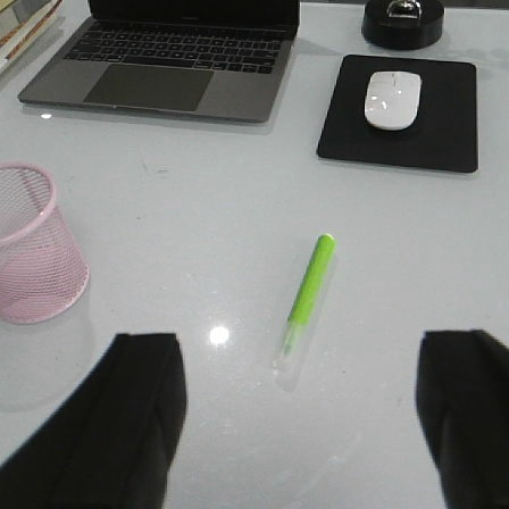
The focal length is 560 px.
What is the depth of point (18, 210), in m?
0.462
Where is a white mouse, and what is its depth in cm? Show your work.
Pixel: (393, 91)
Endpoints: (366, 97), (418, 103)
Size in pixels = √((418 − 366)² + (103 − 97)²) = 52 px
True size ≈ 5.7 cm
Depth = focal length × true size ÷ size in pixels = 560 × 5.7 ÷ 52 = 61.4 cm
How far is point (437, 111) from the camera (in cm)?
63.0
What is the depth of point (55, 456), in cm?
7.8
